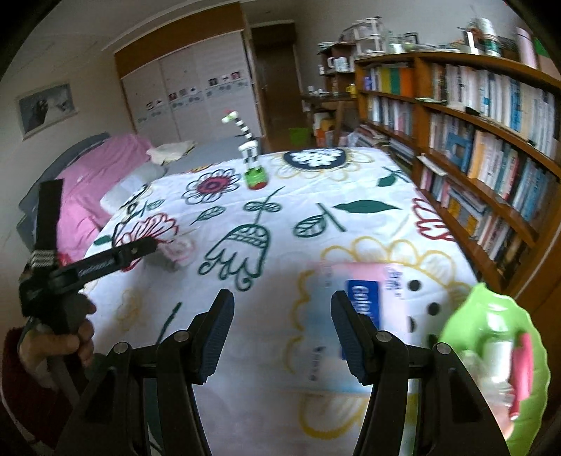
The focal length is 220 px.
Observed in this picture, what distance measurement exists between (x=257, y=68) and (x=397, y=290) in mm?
4082

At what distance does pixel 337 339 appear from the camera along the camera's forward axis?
0.478 ft

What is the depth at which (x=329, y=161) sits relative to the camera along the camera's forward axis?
472mm

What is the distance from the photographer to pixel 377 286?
172mm

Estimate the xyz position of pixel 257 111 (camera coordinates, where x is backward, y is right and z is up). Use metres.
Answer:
(-3.104, -0.381, 2.084)

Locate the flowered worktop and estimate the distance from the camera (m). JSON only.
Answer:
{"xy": [351, 182], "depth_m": 0.393}

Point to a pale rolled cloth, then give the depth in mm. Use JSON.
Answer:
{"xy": [179, 251], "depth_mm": 312}

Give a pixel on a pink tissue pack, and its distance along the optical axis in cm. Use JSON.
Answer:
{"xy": [354, 281], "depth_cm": 18.0}

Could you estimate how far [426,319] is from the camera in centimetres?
18.1

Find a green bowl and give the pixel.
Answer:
(466, 326)

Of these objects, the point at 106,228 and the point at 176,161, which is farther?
the point at 176,161

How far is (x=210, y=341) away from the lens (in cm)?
7.7

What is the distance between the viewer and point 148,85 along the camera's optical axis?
2.48 m

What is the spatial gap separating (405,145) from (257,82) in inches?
114.56

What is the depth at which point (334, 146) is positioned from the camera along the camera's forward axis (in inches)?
68.21

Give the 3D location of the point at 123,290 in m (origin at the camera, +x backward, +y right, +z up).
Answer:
(-0.279, -0.259, -0.086)

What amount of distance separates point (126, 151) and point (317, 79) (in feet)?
9.99

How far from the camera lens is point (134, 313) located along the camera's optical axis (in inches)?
9.64

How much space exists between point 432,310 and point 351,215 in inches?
7.42

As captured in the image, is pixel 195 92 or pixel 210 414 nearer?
pixel 210 414

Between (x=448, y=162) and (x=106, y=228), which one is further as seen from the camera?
(x=448, y=162)
